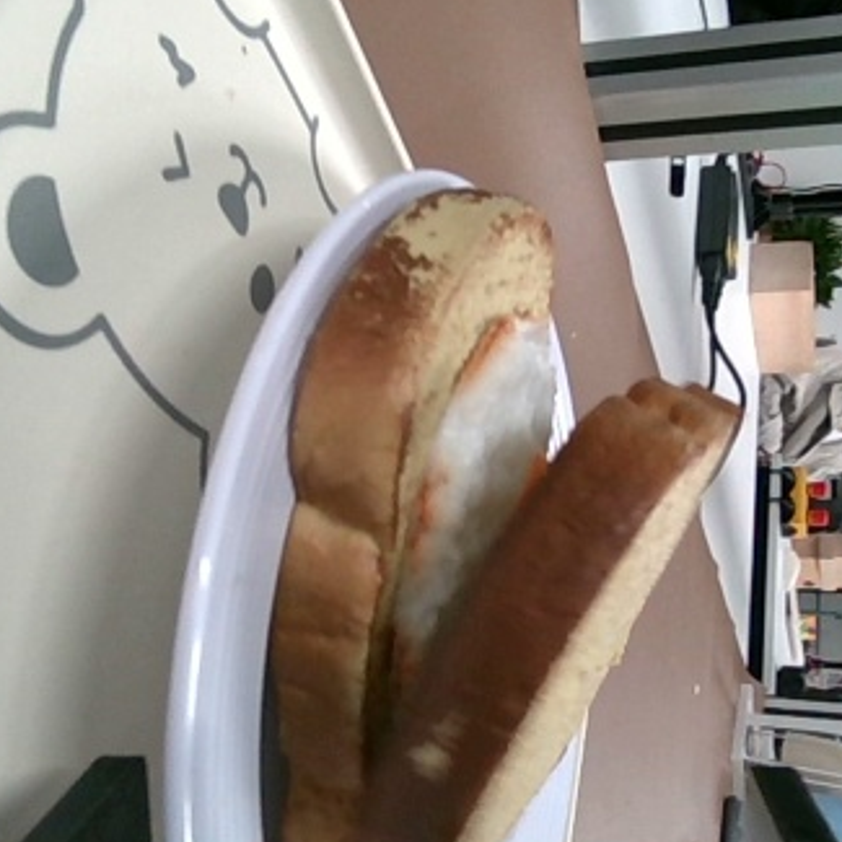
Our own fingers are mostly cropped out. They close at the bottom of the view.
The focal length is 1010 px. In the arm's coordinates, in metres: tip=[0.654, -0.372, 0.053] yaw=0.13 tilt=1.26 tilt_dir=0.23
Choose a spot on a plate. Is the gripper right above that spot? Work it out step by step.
Plate: pixel (205, 786)
Spot straight below the gripper: (447, 815)
Error right in the image ≈ -0.033 m
Error up in the image ≈ 0.013 m
Image right, in the arm's axes = (cos(yaw), sin(yaw)) = (cos(0.13), sin(0.13)) = (0.992, 0.130)
Image up, in the arm's axes = (-sin(yaw), cos(yaw)) = (-0.130, 0.992)
Move = error right * image right + error up * image up = -0.033 * (0.992, 0.130) + 0.013 * (-0.130, 0.992) = (-0.034, 0.009) m
New position = tip + move = (0.654, -0.372) + (-0.034, 0.009) = (0.620, -0.363) m
Length of the move = sqrt((-0.034)^2 + 0.009^2) = 0.035 m
Lined up (within 0.02 m)? 0.035 >= 0.02, so no
